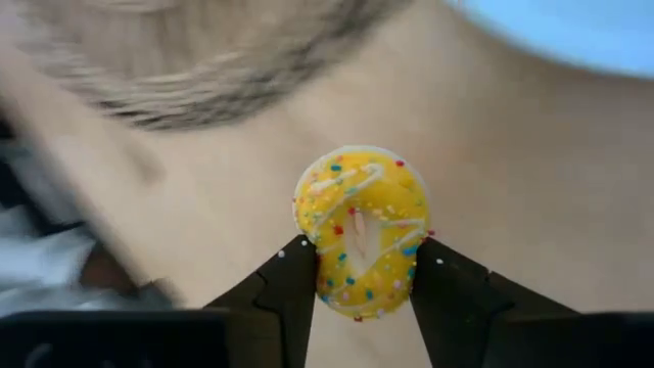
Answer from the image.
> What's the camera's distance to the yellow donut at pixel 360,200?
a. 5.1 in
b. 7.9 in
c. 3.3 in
c. 3.3 in
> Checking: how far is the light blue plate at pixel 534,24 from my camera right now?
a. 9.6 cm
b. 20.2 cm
a. 9.6 cm
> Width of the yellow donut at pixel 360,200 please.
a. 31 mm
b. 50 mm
a. 31 mm
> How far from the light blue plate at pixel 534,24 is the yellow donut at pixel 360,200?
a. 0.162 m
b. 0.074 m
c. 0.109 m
b. 0.074 m
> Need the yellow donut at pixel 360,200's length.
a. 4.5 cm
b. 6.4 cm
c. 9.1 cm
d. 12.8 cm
a. 4.5 cm
